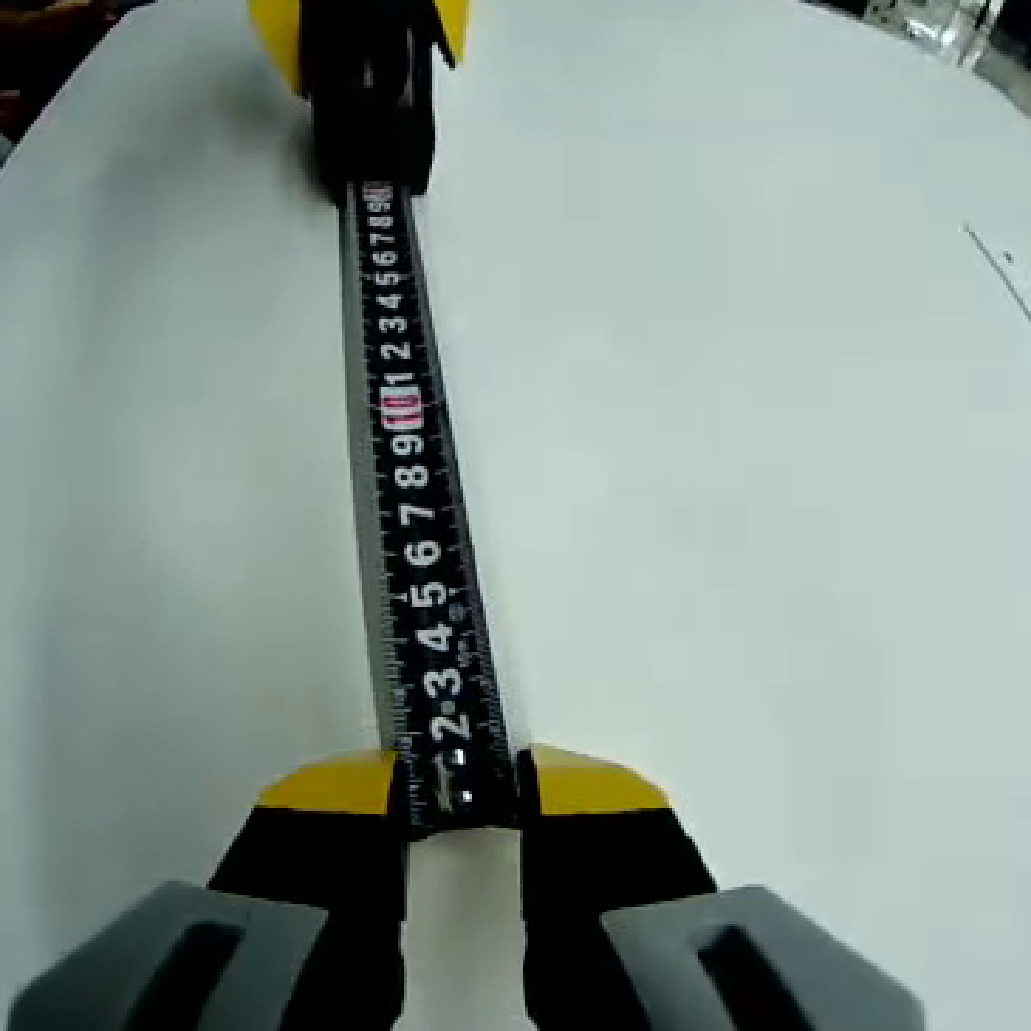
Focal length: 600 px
(1) Looking at the picture, what's the actual width of the tape measure? (in inches)
Solution: 0.9 inches, roughly.
